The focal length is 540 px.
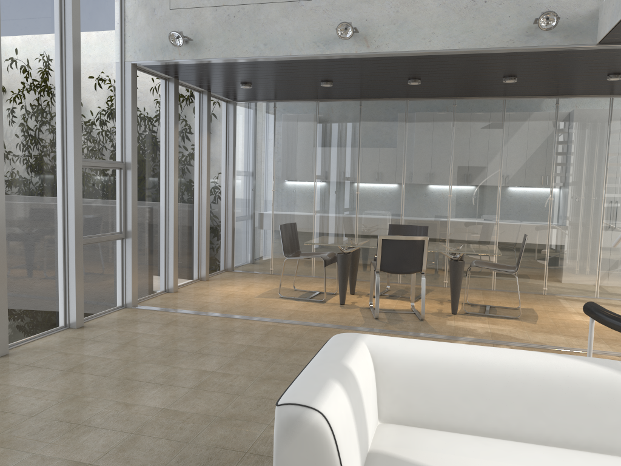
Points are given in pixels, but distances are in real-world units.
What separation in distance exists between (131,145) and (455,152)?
14.3 feet

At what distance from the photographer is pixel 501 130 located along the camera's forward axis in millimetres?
7449

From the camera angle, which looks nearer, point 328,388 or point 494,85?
point 328,388

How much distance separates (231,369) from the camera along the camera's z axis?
13.6 ft

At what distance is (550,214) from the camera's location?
7321 millimetres

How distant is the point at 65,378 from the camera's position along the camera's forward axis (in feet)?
12.7

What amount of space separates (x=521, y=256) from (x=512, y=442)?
4.02 m

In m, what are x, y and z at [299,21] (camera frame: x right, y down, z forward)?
(-0.10, -2.07, 5.26)

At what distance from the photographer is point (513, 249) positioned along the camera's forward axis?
7.52 metres

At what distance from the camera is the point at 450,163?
762 centimetres

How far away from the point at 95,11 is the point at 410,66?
3.24 metres

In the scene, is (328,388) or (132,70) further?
(132,70)

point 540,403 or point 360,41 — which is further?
point 360,41

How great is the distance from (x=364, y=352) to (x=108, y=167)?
4148 millimetres

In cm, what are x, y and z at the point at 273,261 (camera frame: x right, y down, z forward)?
(-59, 45, 844)

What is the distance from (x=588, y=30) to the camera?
15.1 ft

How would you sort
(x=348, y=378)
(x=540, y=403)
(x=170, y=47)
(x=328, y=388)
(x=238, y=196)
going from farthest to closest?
1. (x=238, y=196)
2. (x=170, y=47)
3. (x=540, y=403)
4. (x=348, y=378)
5. (x=328, y=388)

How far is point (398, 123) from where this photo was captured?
25.6 feet

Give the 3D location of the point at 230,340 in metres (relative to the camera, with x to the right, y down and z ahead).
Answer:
(-0.73, 0.98, 4.91)

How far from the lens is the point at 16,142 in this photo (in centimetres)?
449

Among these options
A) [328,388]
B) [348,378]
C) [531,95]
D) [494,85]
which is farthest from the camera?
[531,95]

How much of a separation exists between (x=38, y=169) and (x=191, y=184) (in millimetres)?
2821

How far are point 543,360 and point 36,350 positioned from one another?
3.96 metres
